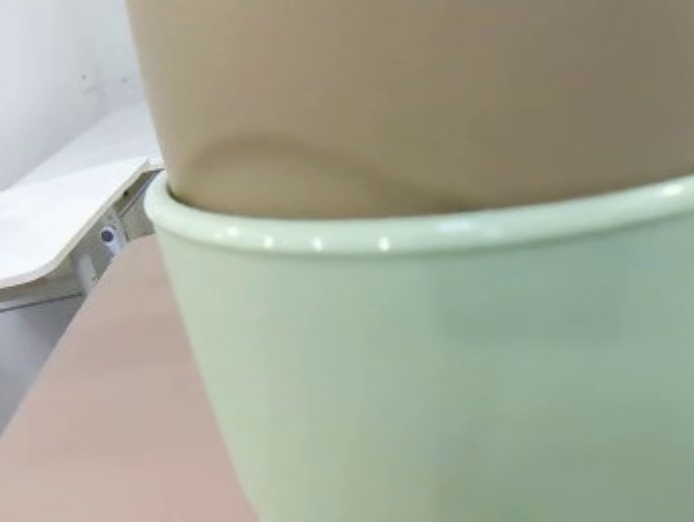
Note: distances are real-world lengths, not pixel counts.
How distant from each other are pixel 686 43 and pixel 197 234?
0.048 metres

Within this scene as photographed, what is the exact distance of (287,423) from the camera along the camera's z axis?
0.074m

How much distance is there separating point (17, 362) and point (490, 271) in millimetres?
2067

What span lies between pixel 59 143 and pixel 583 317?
3070 mm

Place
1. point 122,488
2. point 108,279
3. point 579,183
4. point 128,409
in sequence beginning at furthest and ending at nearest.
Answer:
point 108,279, point 128,409, point 122,488, point 579,183

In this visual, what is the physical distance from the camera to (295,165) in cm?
6.4

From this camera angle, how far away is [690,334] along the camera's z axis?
0.210 feet

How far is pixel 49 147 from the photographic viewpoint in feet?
8.982

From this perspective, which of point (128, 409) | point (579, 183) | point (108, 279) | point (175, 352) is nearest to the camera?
point (579, 183)

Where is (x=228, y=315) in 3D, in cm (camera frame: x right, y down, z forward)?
(-1.2, 0.5, 7.2)

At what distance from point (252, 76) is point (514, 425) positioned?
0.039 meters

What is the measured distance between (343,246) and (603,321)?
23mm

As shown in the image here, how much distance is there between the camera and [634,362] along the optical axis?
63 millimetres

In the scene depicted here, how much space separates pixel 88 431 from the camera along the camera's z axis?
574 mm

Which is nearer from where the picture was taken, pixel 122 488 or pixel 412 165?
pixel 412 165

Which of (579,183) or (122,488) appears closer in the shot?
(579,183)

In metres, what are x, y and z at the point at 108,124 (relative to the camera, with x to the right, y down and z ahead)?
(-0.939, -0.522, 2.744)

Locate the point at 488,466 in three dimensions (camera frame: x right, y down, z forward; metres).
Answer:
(0.013, 0.020, 0.068)

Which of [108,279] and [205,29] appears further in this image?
[108,279]

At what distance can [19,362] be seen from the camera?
6.195ft

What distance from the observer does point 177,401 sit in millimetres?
591

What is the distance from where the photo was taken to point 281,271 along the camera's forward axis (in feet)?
0.214
